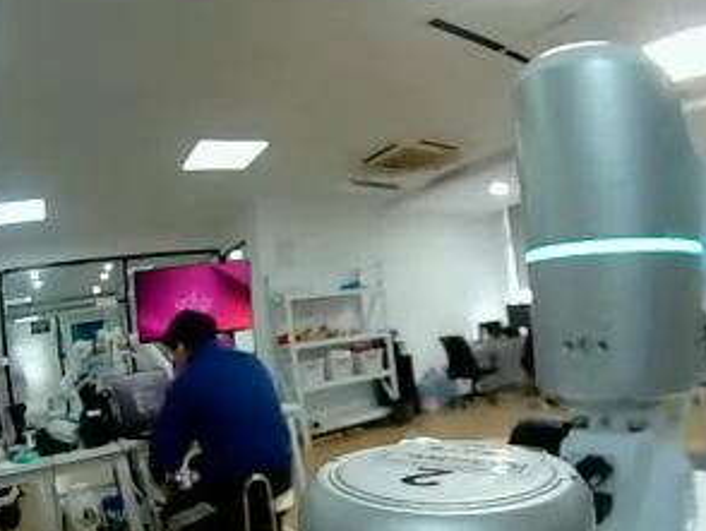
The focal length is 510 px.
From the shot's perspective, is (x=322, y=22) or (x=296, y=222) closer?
(x=322, y=22)

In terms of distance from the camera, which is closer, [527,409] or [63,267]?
[527,409]

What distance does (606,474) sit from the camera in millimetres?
213

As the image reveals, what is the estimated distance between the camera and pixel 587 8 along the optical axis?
7.590 ft

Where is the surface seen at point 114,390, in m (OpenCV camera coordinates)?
(-1.071, 0.485, 2.022)

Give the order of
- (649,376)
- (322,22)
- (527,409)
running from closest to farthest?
(649,376) → (322,22) → (527,409)

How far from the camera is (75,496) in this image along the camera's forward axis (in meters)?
2.858

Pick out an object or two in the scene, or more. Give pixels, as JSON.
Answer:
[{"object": "probe", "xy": [447, 491]}]

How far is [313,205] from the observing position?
5625mm

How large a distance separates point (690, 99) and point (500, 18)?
194.9 cm

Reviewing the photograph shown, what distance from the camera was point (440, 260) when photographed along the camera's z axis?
6.067m

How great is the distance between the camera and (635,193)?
215 mm

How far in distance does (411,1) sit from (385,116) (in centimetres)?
144.5

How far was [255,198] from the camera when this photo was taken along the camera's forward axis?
543.8 centimetres

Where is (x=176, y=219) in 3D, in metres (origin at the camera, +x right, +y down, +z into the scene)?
(-2.077, -0.594, 5.741)

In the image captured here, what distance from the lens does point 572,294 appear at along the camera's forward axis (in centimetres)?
22.9

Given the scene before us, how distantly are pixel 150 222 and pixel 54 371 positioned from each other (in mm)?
2000

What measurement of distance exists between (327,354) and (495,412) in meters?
1.871
